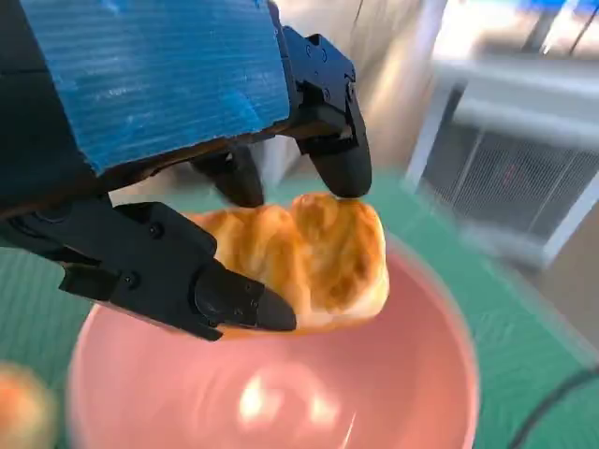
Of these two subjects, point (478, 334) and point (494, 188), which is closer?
point (478, 334)

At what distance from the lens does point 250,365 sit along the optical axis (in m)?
0.257

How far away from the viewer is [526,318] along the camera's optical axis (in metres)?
0.335

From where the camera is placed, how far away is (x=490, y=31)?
949 millimetres

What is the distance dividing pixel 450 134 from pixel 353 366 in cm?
98.5

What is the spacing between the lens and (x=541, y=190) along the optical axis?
1064 millimetres

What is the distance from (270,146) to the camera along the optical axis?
56.30 inches

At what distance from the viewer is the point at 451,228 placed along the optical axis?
43.3cm

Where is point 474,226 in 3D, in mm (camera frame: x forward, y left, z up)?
(1214, -584, 0)

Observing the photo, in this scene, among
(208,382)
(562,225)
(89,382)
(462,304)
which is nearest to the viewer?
(89,382)

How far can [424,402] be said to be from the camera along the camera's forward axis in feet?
0.688

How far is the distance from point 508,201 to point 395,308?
1076 mm

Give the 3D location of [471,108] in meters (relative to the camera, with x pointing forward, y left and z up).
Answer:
(0.915, -0.434, 0.298)

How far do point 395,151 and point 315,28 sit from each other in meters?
0.680

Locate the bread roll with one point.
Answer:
(313, 257)

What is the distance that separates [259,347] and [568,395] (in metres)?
0.239

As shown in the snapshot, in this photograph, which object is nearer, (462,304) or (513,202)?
(462,304)

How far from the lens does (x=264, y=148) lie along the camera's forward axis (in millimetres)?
1442
